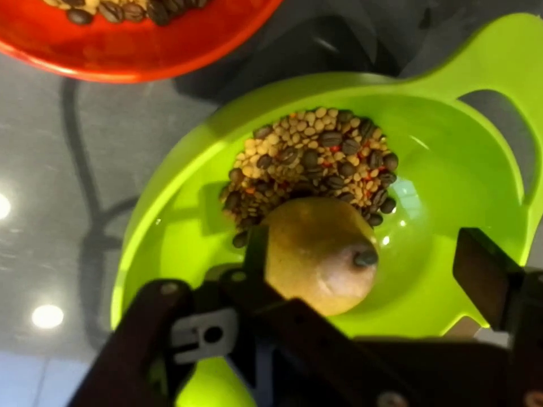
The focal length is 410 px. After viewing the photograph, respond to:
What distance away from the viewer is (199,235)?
23.4 centimetres

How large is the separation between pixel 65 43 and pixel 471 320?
23.0 cm

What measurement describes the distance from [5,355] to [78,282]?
69mm

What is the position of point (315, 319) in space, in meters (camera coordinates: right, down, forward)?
(0.010, 0.026, 0.093)

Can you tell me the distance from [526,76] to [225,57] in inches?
5.13

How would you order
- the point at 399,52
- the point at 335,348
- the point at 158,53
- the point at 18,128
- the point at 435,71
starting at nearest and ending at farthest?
the point at 335,348 → the point at 435,71 → the point at 158,53 → the point at 18,128 → the point at 399,52

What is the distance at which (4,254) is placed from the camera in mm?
226

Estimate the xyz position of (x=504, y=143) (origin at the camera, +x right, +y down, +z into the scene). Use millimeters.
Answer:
(93, -24, 162)

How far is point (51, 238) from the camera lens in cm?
22.8

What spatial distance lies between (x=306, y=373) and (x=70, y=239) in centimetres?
19.0

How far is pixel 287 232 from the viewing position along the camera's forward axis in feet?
0.657

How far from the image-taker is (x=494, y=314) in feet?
0.438

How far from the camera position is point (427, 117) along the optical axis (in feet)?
0.588

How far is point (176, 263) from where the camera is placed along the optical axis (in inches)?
8.94

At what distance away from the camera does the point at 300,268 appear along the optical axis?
0.190m

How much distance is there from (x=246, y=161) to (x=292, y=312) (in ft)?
0.429

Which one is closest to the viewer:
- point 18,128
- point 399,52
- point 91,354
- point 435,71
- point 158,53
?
point 435,71

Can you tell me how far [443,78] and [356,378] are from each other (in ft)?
0.346

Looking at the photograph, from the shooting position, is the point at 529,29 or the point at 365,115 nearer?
the point at 529,29

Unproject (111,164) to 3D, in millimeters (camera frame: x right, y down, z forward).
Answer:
(-81, -20, 216)

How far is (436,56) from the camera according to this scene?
0.227 m

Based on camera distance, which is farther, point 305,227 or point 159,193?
point 305,227

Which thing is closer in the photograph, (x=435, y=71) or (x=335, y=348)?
(x=335, y=348)
